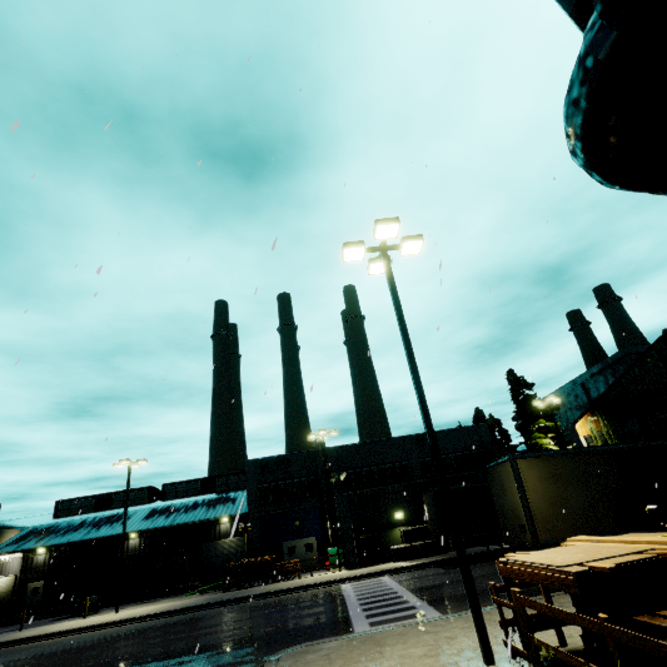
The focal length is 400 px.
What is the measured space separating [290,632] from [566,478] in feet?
36.1

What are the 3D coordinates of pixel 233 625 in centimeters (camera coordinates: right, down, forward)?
(-432, 1261, 1823)

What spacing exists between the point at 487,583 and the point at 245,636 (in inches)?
387

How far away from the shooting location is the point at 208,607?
2491cm

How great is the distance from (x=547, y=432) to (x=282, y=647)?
3197 cm

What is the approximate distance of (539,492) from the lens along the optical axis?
13678 mm

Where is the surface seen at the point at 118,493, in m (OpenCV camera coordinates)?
(-25.33, 18.78, 48.76)

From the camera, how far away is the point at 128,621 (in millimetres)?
24591

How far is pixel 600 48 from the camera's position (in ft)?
12.3

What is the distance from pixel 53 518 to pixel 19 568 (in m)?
5.63

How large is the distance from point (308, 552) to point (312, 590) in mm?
13138

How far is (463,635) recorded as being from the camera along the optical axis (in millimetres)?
9888

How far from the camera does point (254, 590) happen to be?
91.6 ft

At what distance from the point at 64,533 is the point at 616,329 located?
70352 mm

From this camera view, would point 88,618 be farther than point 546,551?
Yes

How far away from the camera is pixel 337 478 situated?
39808 mm

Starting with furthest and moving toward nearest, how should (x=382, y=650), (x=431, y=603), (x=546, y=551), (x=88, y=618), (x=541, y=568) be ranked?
(x=88, y=618)
(x=431, y=603)
(x=382, y=650)
(x=546, y=551)
(x=541, y=568)

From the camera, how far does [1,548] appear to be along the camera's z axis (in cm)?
3917

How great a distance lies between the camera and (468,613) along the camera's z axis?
1175 centimetres

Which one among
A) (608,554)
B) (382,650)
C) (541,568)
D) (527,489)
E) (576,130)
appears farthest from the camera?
(527,489)

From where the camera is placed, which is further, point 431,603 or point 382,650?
point 431,603

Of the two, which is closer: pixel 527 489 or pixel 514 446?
pixel 527 489

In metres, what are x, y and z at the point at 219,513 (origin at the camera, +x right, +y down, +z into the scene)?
(-11.08, 17.52, 40.41)
